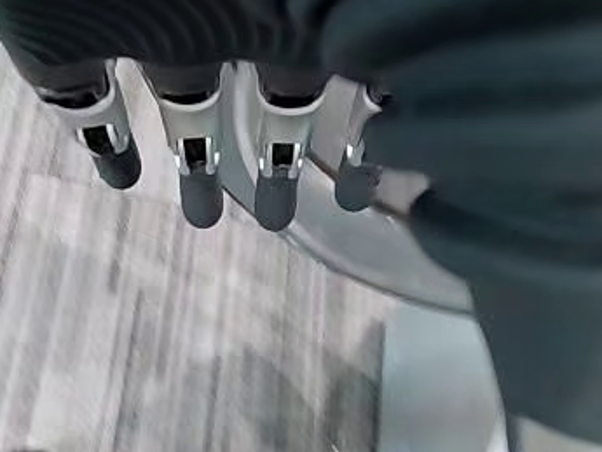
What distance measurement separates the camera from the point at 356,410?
0.583m

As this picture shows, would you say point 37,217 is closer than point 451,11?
No

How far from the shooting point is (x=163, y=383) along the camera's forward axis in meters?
0.517

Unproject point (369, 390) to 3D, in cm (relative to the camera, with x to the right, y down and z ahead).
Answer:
(7.6, 18.4, 59.7)

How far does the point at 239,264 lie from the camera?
0.594m

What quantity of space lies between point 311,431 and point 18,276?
0.335m

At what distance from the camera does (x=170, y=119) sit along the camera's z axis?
140 millimetres

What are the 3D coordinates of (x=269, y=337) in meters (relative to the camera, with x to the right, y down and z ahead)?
(-0.034, 0.121, 0.576)

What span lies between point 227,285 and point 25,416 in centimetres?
23.5

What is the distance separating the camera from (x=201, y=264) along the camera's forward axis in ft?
1.893

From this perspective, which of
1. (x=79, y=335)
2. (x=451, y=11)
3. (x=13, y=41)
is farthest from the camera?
(x=79, y=335)

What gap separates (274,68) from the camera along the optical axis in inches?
3.74

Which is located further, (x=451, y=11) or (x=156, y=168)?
(x=156, y=168)

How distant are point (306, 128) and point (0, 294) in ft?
1.504

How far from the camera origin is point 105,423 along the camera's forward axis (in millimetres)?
484

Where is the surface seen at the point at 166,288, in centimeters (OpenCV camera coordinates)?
(-14.0, 6.6, 55.2)

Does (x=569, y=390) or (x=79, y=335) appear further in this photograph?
(x=79, y=335)

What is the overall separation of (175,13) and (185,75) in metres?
0.033

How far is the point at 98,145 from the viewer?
15.1 cm

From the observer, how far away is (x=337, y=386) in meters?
0.586

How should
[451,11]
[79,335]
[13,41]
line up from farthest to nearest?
[79,335] > [13,41] > [451,11]
